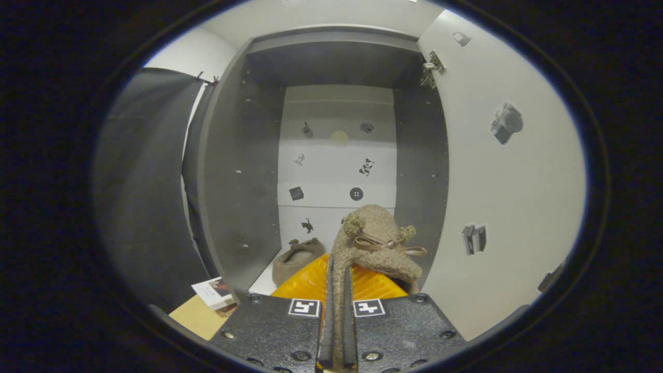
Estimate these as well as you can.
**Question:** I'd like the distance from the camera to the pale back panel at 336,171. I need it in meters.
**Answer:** 0.480

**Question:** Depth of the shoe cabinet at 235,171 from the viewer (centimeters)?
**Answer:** 26.4

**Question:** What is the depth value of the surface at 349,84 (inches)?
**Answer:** 17.0

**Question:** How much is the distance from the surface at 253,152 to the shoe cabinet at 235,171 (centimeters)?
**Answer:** 8.3

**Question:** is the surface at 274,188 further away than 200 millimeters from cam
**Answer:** Yep

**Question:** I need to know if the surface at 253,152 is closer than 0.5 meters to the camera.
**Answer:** Yep

